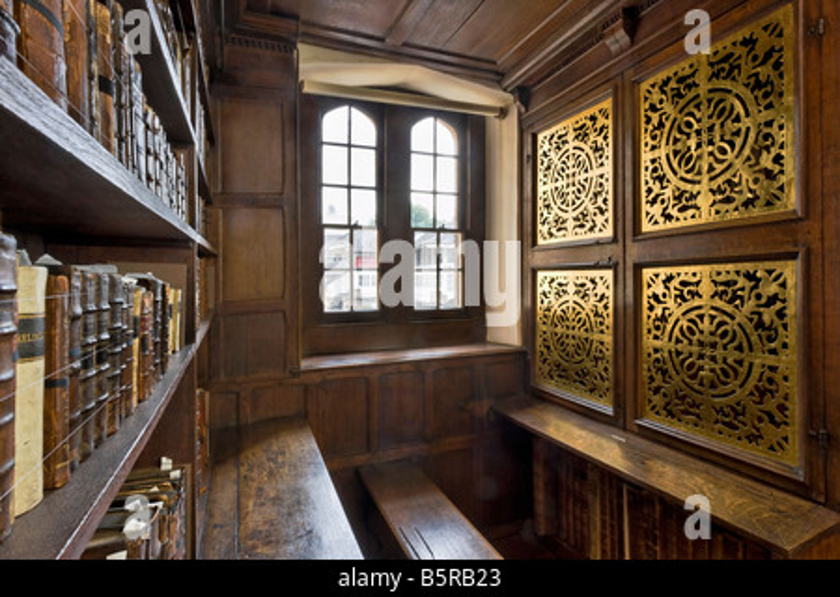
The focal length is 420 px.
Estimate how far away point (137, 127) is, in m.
0.827
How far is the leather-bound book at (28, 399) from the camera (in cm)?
45.4
